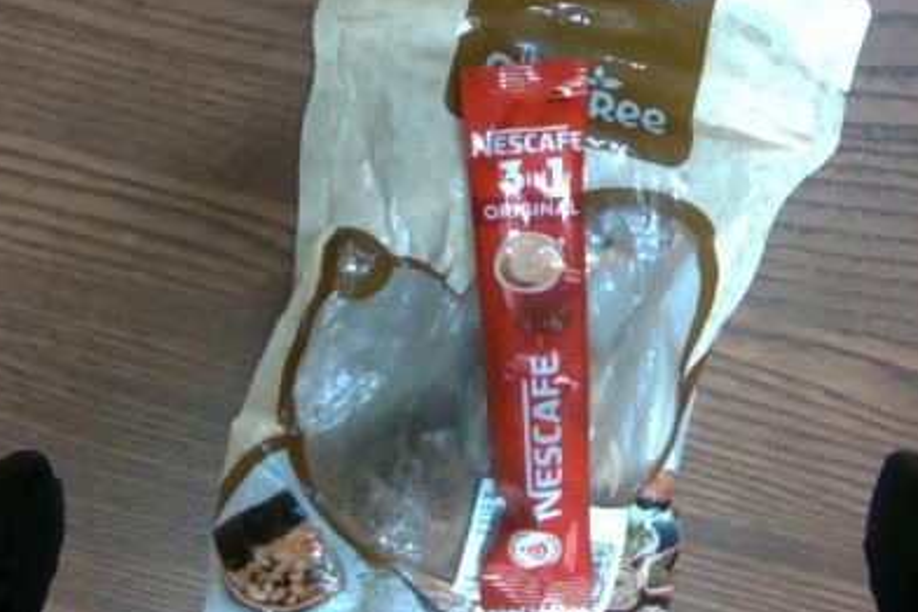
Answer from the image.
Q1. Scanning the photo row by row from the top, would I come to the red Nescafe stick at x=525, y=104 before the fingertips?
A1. yes

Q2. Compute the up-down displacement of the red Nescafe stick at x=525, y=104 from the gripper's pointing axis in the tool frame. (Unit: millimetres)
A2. up by 13

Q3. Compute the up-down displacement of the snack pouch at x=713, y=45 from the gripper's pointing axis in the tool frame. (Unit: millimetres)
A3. up by 23

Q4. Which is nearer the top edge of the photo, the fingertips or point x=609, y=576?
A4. the fingertips

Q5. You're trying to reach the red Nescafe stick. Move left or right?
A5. right

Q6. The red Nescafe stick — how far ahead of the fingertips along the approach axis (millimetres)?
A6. 124

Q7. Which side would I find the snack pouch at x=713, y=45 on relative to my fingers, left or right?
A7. right

